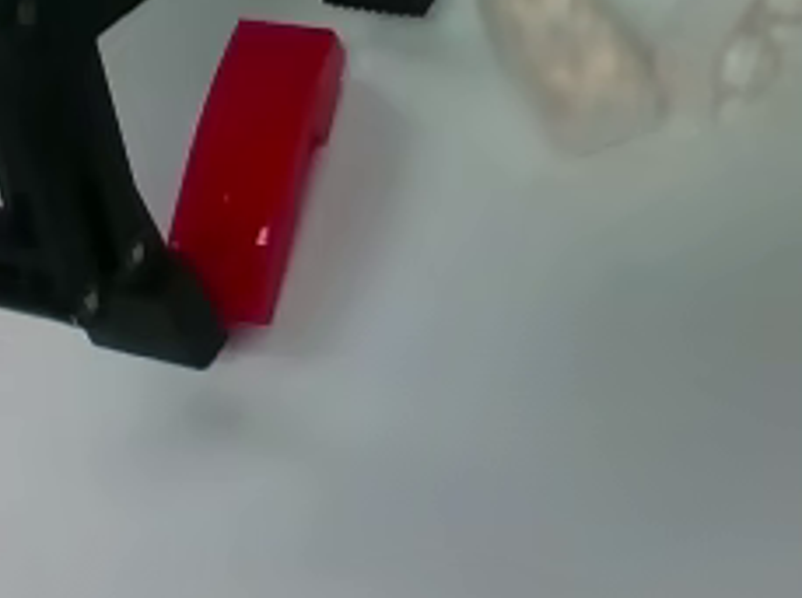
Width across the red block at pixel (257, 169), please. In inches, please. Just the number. 0.7
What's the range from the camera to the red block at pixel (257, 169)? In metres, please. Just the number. 0.300
